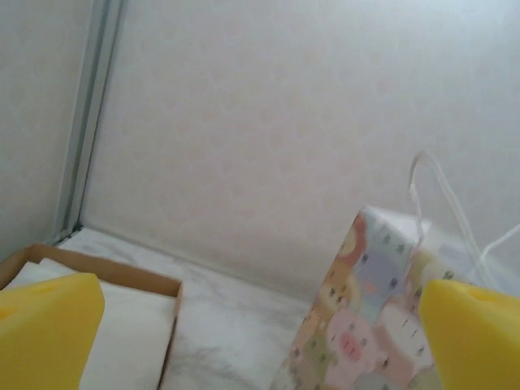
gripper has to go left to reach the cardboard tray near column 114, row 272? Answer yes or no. yes
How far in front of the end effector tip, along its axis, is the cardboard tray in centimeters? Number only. 25.6
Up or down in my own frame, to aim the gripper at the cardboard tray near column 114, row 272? down
